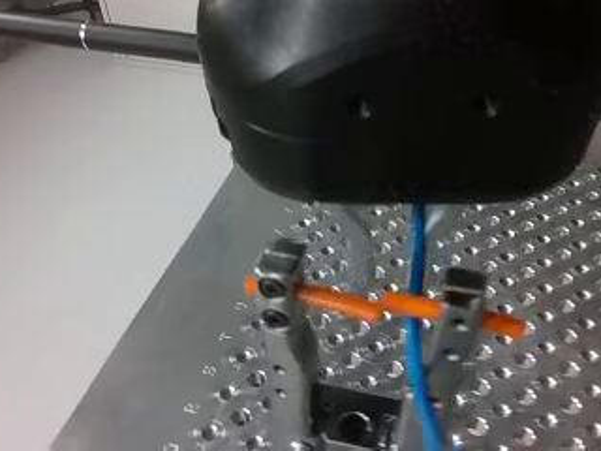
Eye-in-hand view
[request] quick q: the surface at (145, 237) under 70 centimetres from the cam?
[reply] nope
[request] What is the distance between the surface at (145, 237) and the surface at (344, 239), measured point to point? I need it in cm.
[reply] That's roughly 114.6 centimetres.
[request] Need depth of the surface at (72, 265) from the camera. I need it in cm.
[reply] It's about 134.9 centimetres away.
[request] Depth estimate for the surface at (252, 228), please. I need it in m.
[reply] 0.343 metres, roughly.
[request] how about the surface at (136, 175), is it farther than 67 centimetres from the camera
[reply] yep
